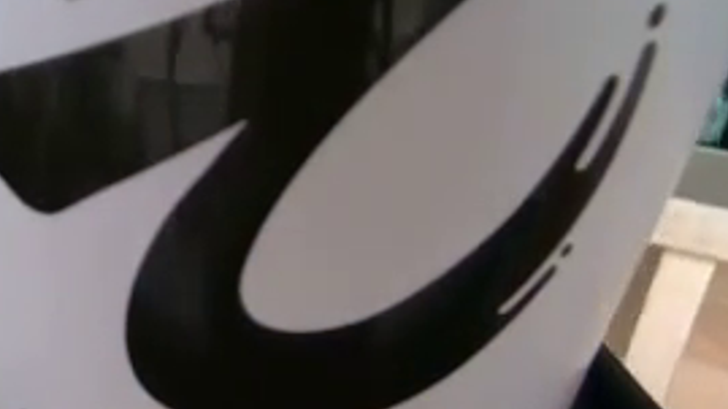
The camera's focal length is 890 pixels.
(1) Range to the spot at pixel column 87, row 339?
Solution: approximately 0.061 m
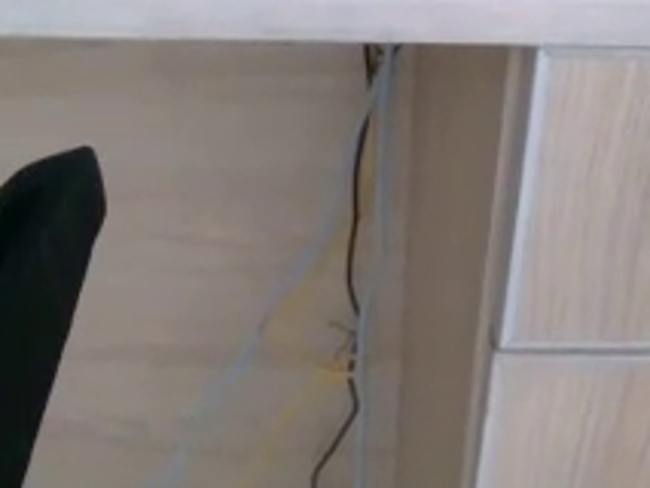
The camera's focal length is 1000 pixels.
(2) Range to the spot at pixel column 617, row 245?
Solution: approximately 0.361 m
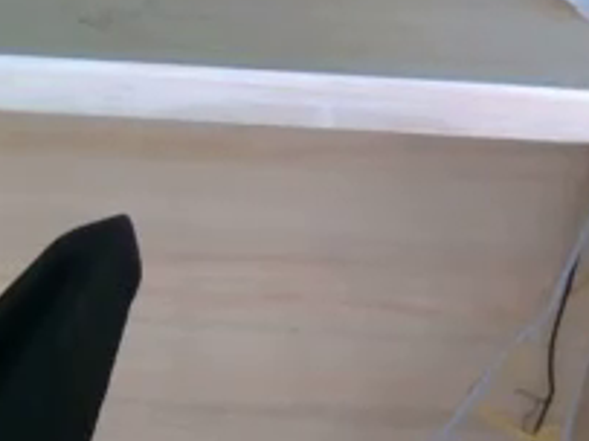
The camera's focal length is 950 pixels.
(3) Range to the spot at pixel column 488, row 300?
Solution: approximately 0.937 m
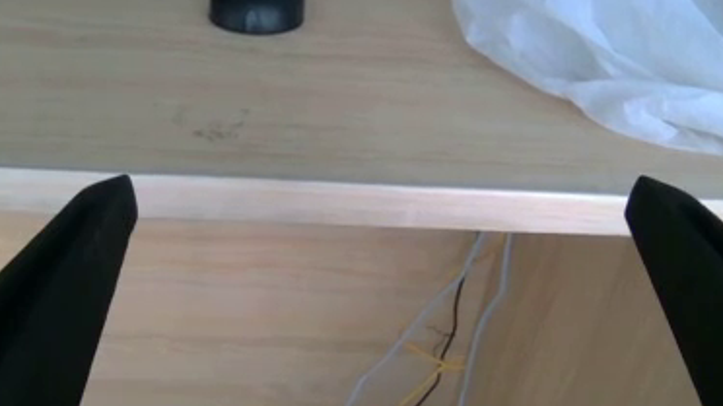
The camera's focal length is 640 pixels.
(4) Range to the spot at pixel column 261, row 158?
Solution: approximately 0.243 m
